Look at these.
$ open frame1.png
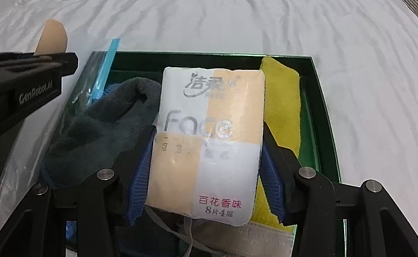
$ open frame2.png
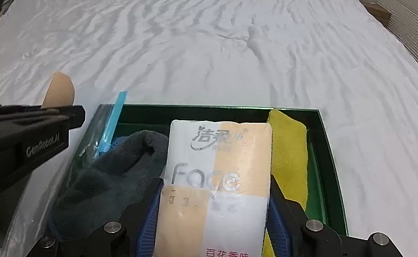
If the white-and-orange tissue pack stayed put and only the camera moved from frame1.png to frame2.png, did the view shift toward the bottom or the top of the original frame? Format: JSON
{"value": "the top"}
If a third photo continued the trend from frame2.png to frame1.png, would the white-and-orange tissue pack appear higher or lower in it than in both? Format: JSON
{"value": "higher"}
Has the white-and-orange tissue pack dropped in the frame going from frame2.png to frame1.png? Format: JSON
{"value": "no"}
